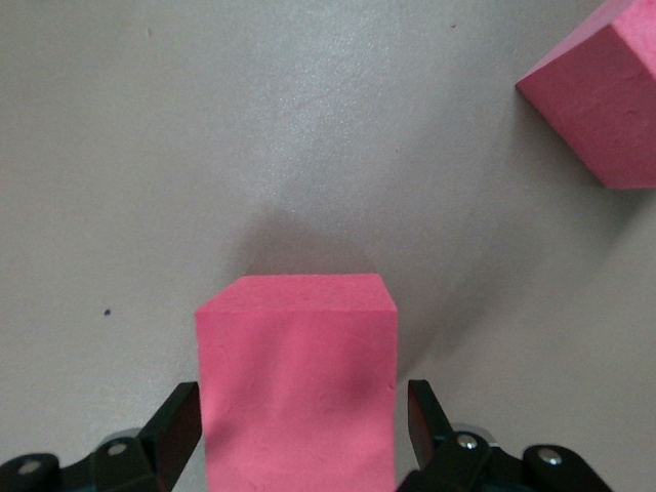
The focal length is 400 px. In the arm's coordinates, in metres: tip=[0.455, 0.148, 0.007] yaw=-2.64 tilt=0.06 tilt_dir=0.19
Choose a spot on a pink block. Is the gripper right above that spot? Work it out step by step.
Pink block: at (297, 349)
Spot straight below the gripper: (304, 392)
Error right in the image ≈ 0.003 m
Error up in the image ≈ 0.035 m
Image right, in the arm's axes = (cos(yaw), sin(yaw)) = (cos(-2.64), sin(-2.64)) = (-0.877, -0.481)
Image up, in the arm's axes = (-sin(yaw), cos(yaw)) = (0.481, -0.877)
Move = error right × image right + error up × image up = 0.003 × (-0.877, -0.481) + 0.035 × (0.481, -0.877) = (0.014, -0.032) m
Target = tip + move = (0.455, 0.148) + (0.014, -0.032) = (0.469, 0.116) m
Length of the move = √(0.014² + (-0.032)²) = 0.035 m
Lined up (within 0.02 m)? 0.035 ≥ 0.02, so no
